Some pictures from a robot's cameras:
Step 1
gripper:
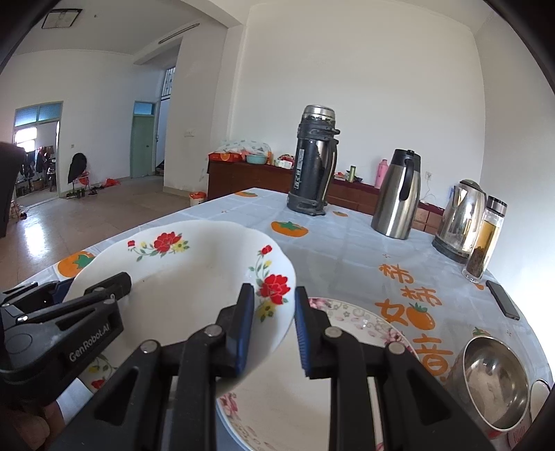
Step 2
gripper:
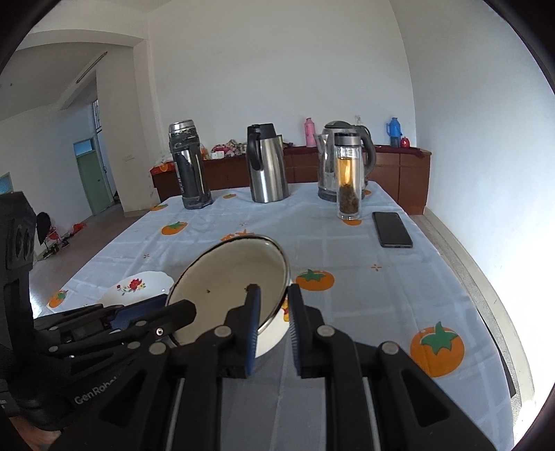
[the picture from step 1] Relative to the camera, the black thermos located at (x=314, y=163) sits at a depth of 56.5 centimetres.
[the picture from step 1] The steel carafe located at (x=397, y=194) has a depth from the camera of 49.9 centimetres.
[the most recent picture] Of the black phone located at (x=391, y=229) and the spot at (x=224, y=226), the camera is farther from the spot at (x=224, y=226).
